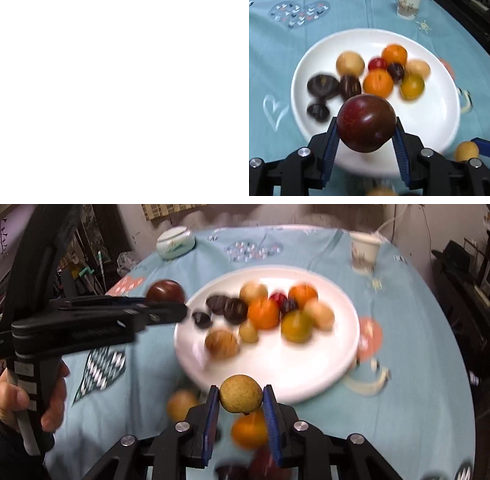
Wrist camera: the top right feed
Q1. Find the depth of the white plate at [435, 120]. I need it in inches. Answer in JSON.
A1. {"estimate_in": 9.7}

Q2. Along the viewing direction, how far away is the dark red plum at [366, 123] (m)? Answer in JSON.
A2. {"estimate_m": 0.098}

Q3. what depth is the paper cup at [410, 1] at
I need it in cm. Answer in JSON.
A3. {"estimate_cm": 35.5}

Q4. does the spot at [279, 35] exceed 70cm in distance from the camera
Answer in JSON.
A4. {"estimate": false}

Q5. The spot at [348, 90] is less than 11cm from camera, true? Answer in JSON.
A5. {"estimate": false}

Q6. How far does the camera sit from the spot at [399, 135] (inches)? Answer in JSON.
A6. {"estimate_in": 4.1}

